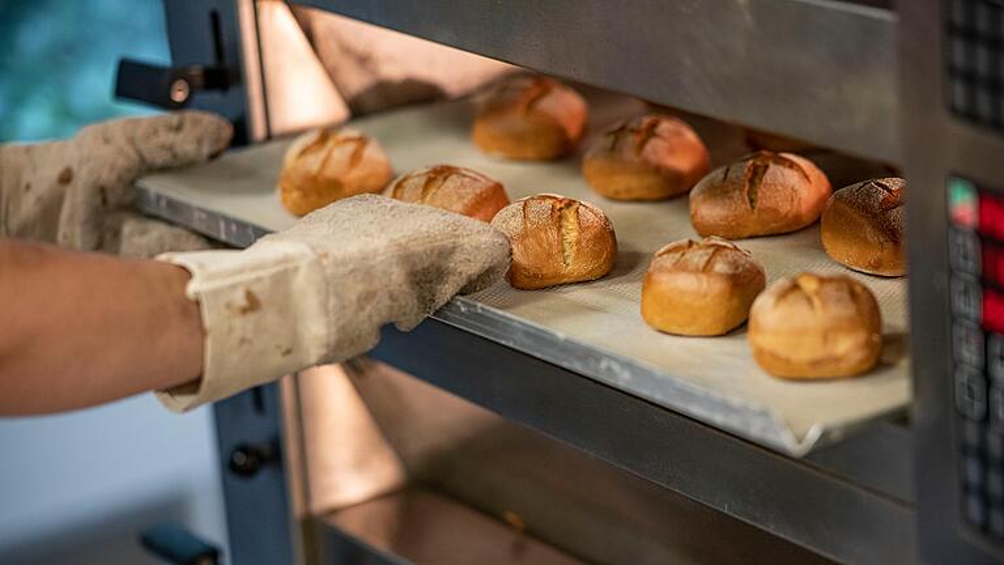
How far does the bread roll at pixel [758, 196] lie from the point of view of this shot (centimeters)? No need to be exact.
The bread roll at pixel [758, 196] has a depth from the camera of 177 cm.

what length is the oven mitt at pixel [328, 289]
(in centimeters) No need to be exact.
In the real world, the longest dimension of the oven mitt at pixel [328, 289] is about 26 cm.

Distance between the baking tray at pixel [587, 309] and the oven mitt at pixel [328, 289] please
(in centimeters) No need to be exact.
Measured in 3D, the distance from the baking tray at pixel [587, 309] to the oven mitt at pixel [328, 289] is 19 cm.

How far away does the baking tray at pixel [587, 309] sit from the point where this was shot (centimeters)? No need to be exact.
The distance from the camera to the baking tray at pixel [587, 309] is 165 cm.

